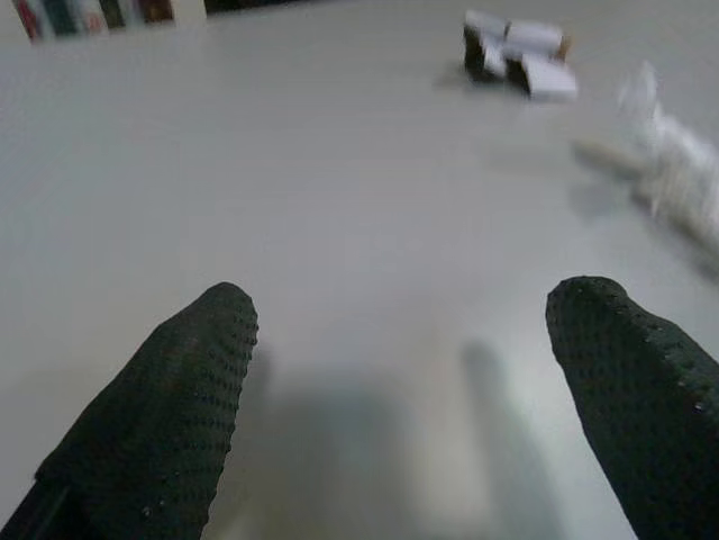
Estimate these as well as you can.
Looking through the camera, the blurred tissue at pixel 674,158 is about 203 millimetres away.
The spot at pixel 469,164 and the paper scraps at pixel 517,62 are 139 millimetres apart.
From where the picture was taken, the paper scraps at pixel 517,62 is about 328 millimetres away.
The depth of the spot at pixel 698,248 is 191 millimetres.
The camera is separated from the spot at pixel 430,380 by 141 millimetres.
